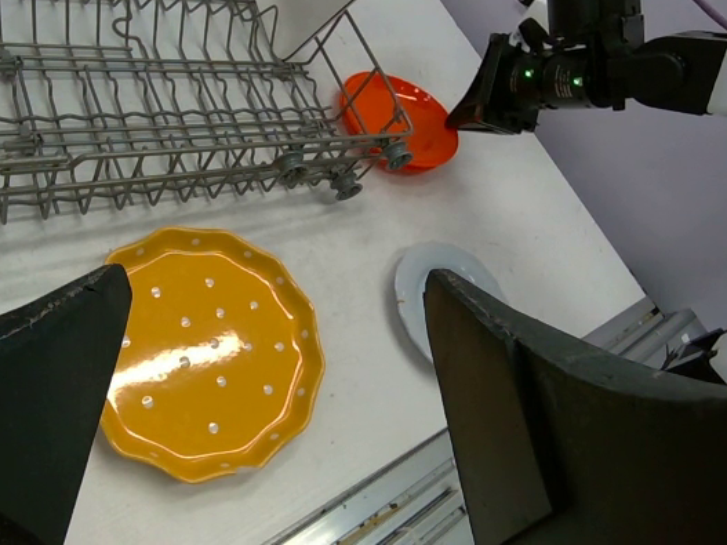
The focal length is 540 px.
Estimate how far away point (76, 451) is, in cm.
11.5
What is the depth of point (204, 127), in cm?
53.4
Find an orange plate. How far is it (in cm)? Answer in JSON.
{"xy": [433, 144], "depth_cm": 66.8}
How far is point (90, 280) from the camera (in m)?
0.128
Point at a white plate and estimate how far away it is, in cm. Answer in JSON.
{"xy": [421, 258], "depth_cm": 56.4}
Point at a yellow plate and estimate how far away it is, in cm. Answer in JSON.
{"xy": [222, 362], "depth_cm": 42.2}
